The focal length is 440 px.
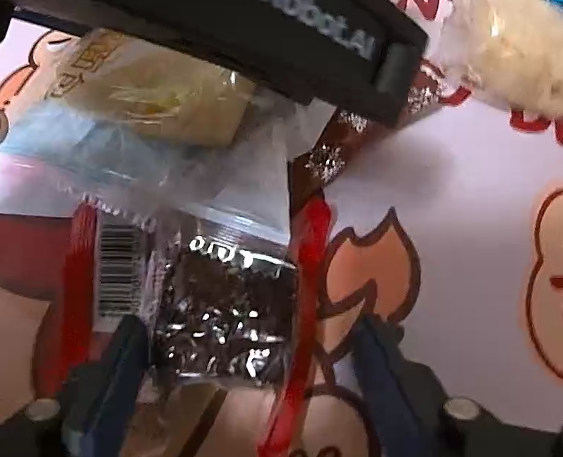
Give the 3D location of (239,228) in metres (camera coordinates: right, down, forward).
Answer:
(-0.011, 0.000, 0.117)

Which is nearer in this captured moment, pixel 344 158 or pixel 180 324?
pixel 180 324

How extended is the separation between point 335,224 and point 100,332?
0.08 m

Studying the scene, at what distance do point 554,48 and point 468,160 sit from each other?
0.07 m

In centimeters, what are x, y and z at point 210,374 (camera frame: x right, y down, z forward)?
(-1.8, 3.7, 10.5)

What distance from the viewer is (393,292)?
0.13 m

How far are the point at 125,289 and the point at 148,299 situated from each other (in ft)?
0.05

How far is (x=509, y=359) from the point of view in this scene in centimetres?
12.2

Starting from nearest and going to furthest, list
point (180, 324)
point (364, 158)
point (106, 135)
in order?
1. point (180, 324)
2. point (106, 135)
3. point (364, 158)

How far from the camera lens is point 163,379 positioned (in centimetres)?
10.9

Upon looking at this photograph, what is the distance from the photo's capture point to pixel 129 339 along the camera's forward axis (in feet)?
0.32

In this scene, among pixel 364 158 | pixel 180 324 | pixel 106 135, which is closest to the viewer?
pixel 180 324

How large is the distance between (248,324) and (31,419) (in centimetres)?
5.9

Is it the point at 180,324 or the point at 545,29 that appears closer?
the point at 180,324

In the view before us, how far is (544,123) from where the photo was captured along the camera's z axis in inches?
6.35

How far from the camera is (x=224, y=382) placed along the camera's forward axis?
10.6cm

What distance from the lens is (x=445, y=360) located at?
123 millimetres

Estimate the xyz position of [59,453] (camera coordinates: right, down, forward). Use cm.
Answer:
(-3.9, 4.2, 6.4)

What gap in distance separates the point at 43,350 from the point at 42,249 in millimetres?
37

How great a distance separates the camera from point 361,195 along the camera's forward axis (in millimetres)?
147

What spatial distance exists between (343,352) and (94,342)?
77mm

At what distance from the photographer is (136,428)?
11.5 centimetres
